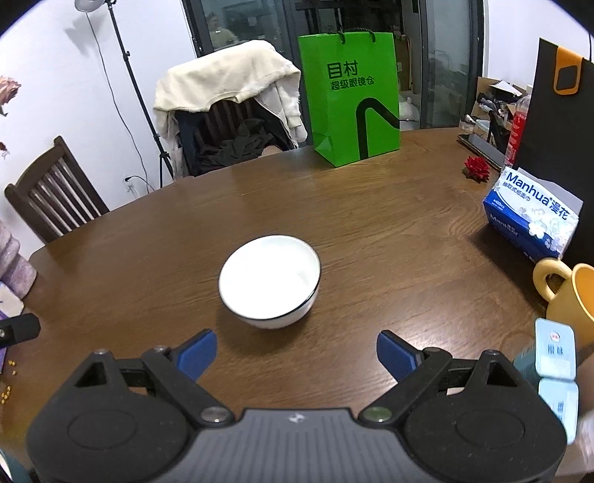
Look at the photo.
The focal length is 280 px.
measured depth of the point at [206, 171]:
115.9 cm
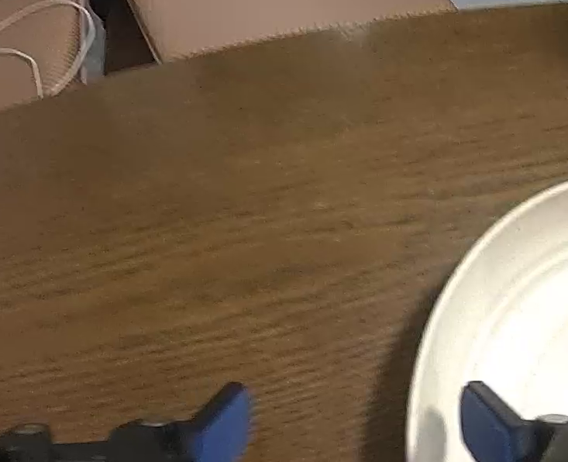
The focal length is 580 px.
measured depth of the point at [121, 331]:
21.2 cm
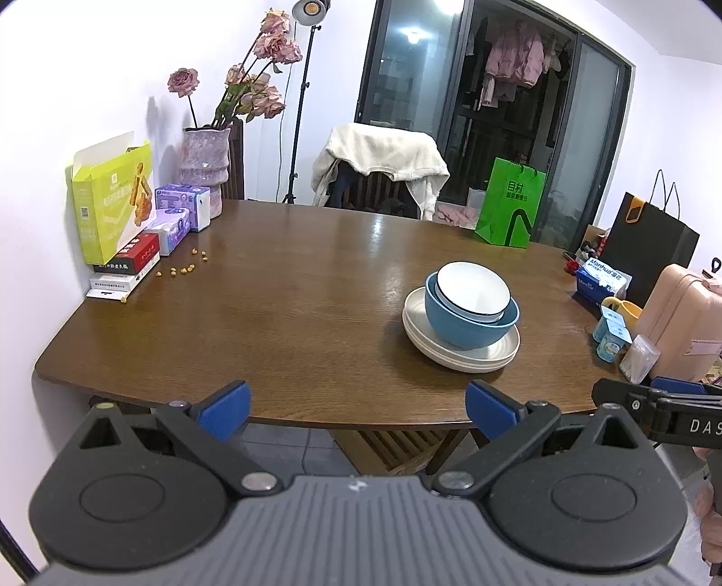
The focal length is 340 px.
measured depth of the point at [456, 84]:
199.5 cm
